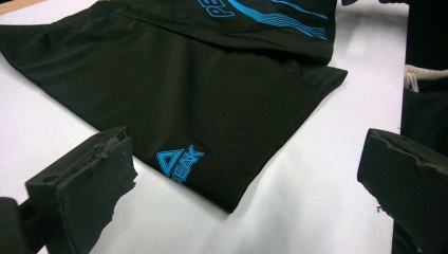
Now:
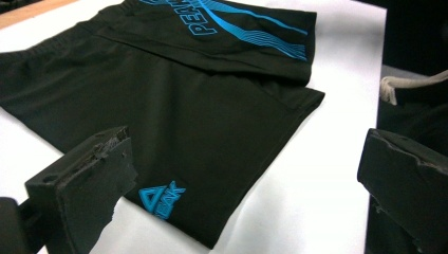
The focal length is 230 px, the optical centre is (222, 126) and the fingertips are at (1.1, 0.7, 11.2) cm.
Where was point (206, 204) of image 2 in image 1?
[225, 169]
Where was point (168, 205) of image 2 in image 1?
[186, 168]
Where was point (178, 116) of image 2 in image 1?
[196, 88]
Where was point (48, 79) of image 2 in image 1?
[66, 52]
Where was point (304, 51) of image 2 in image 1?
[325, 33]
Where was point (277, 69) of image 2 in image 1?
[297, 47]
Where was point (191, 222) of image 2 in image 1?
[210, 185]
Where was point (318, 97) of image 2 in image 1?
[340, 75]
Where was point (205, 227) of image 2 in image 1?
[224, 190]
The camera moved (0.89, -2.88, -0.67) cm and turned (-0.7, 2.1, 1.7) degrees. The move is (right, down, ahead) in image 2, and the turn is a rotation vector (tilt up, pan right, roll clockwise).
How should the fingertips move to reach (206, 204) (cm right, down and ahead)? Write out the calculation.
Match in image 1: (225, 169)
Lens distortion: small
With the camera's turn undone = (225, 169) rotated by (0.7, -2.1, -1.7) degrees = (218, 166)
Disparity in y = 166 - 204 = -38 px
Pixels from centre = 166 - 126 = 40 px
Depth = (focal length * move down - pixels from centre * move ahead) / disparity = (230 * (-2.88) - 40 * (-0.67)) / (-38) = (-662.4 - (-26.8)) / (-38) = -635.6 / (-38) = 16.7 cm
Right of the camera = (x - centre x) * depth / focal length = (206 - 222) * 16.7 / 230 = -1.2 cm
Down from the camera = (y - centre y) * depth / focal length = (204 - 126) * 16.7 / 230 = 5.7 cm
From the fingertips = (right, down, depth) - fingertips = (-1.2, 5.7, 16.7) - (1.1, 0.7, 11.2) = (-2.3, 5.0, 5.5) cm
Is that point where the fingertips would close? no
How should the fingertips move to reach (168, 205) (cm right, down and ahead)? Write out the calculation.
Match in image 1: (186, 168)
Lens distortion: small
With the camera's turn undone = (186, 168) rotated by (0.7, -2.1, -1.7) degrees = (179, 167)
Disparity in y = 167 - 205 = -38 px
Pixels from centre = 167 - 126 = 41 px
Depth = (focal length * move down - pixels from centre * move ahead) / disparity = (230 * (-2.88) - 41 * (-0.67)) / (-38) = (-662.4 - (-27.47)) / (-38) = -634.93 / (-38) = 16.7 cm
Right of the camera = (x - centre x) * depth / focal length = (168 - 222) * 16.7 / 230 = -3.9 cm
Down from the camera = (y - centre y) * depth / focal length = (205 - 126) * 16.7 / 230 = 5.7 cm
From the fingertips = (right, down, depth) - fingertips = (-3.9, 5.7, 16.7) - (1.1, 0.7, 11.2) = (-5.0, 5.0, 5.5) cm
Is that point where the fingertips would close? no
